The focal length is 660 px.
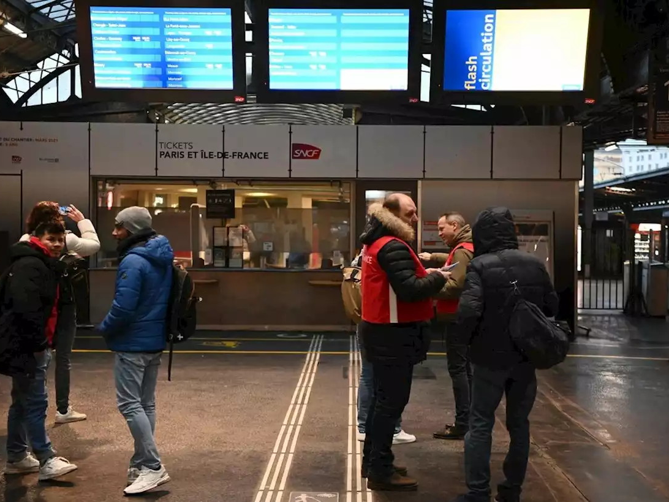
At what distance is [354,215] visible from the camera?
11.2 meters

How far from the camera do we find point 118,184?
447 inches

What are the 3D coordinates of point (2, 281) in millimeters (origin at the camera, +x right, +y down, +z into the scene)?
(-2110, 191, 4178)

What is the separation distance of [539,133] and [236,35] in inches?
213

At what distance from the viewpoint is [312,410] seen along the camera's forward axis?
6.12m

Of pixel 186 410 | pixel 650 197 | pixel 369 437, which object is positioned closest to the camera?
pixel 369 437

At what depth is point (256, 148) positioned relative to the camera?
429 inches

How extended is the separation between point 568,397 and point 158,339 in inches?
179

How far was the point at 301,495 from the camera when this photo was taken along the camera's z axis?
408cm

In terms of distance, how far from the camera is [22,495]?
4048 mm

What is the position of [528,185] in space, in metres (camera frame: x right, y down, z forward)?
(3.18, -1.07, 10.91)

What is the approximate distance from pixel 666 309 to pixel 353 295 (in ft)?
37.0

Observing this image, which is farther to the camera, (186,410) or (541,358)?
(186,410)

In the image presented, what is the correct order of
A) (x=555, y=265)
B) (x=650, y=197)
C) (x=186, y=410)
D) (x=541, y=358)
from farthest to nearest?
(x=650, y=197), (x=555, y=265), (x=186, y=410), (x=541, y=358)

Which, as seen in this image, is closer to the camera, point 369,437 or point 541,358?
point 541,358

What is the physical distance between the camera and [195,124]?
431 inches

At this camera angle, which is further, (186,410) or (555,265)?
(555,265)

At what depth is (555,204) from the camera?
1087 centimetres

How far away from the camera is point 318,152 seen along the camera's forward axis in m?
10.9

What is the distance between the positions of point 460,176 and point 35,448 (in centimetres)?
814

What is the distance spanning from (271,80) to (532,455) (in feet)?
17.1

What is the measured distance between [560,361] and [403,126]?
304 inches

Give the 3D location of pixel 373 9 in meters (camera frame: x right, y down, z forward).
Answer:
(0.46, -2.87, 7.88)
